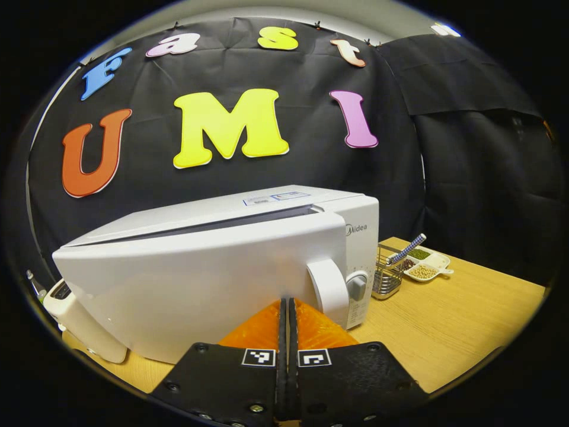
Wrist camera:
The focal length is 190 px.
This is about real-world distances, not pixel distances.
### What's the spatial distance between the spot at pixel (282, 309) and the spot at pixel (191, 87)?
~65 cm

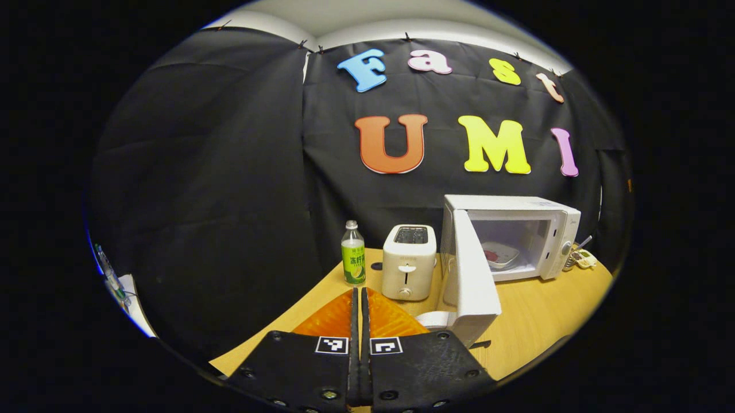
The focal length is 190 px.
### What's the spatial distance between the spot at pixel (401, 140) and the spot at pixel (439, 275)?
~56 cm

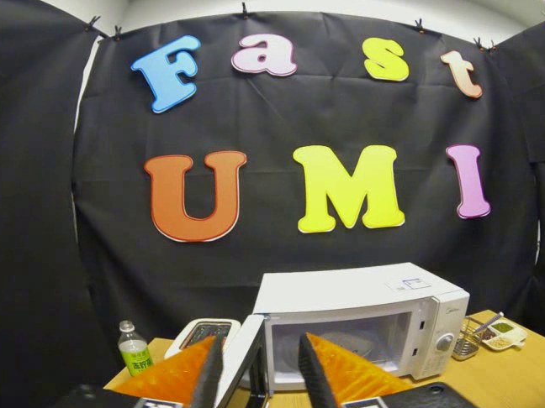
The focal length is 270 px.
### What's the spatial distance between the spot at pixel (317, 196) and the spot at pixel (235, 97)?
~41 cm

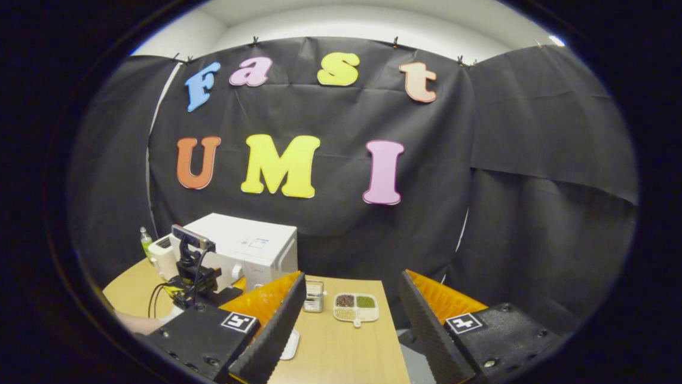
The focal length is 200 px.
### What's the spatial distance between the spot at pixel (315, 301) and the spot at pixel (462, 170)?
~83 cm

